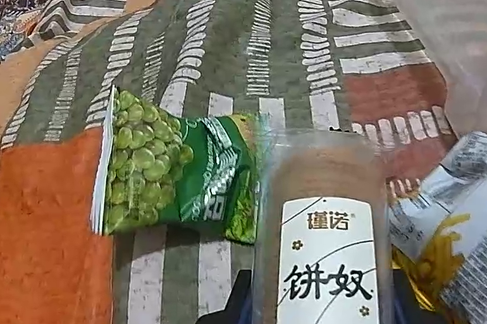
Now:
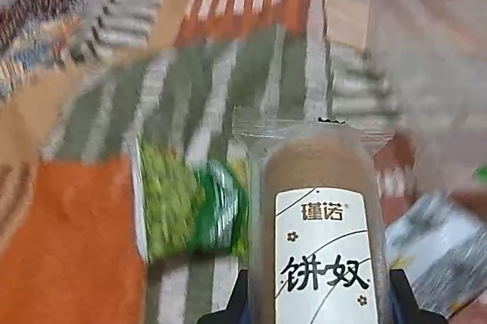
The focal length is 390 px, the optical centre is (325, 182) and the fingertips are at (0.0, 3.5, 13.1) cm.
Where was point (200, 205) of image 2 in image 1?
[184, 167]
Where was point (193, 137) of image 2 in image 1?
[166, 90]
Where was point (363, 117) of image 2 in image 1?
[374, 51]
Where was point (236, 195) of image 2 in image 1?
[234, 159]
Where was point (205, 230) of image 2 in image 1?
[188, 197]
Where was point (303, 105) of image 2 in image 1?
[300, 49]
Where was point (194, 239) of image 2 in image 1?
[171, 207]
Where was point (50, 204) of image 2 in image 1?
[12, 193]
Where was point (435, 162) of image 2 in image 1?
[471, 98]
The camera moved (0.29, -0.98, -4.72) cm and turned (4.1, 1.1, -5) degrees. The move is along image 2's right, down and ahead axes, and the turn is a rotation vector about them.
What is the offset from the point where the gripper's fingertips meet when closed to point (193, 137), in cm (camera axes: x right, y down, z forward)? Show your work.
Match in image 1: (166, 90)
Lens distortion: too large to triangulate
Depth by eye ≈ 21.2 cm
Right of the camera ≈ -7.5 cm
Down from the camera ≈ -2.6 cm
Offset = (right, down, depth) - fingertips = (-7.5, -2.6, 21.2) - (0.0, 3.5, 13.1) = (-7.5, -6.1, 8.1) cm
Between the fingers? no
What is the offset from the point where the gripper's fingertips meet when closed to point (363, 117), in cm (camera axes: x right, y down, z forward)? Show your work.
Match in image 1: (374, 51)
Lens distortion: too large to triangulate
Depth by eye ≈ 25.4 cm
Right of the camera = (x - centre x) × depth / focal length = (363 - 325) × 25.4 / 390 = 2.5 cm
Down from the camera = (y - centre y) × depth / focal length = (117 - 182) × 25.4 / 390 = -4.2 cm
Offset = (right, down, depth) - fingertips = (2.5, -4.2, 25.4) - (0.0, 3.5, 13.1) = (2.5, -7.7, 12.3) cm
Between the fingers? no
